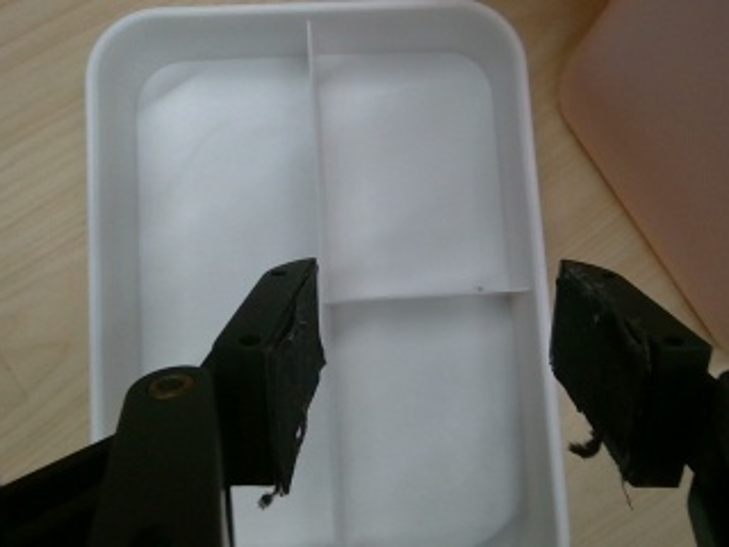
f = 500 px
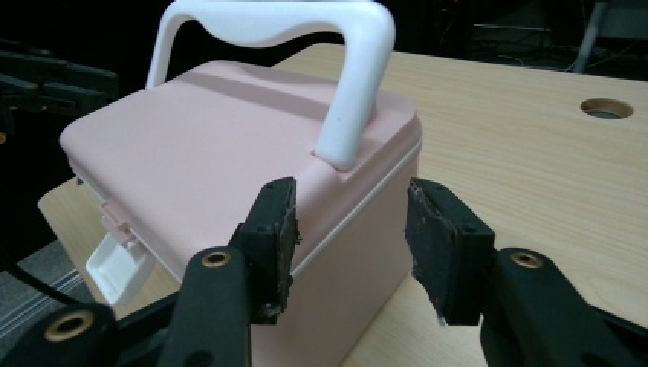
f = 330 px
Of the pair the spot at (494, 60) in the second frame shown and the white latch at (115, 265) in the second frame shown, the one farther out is the spot at (494, 60) in the second frame shown.
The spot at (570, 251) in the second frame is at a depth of 260 mm.
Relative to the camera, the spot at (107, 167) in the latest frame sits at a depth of 180 mm.
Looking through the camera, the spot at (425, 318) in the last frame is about 241 mm away.
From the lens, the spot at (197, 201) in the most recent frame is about 139 mm away.
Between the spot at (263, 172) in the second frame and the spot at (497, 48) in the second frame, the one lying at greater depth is the spot at (497, 48) in the second frame.
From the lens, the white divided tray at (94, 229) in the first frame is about 178 mm away.
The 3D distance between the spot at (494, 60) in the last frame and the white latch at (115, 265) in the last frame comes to 2082 mm.
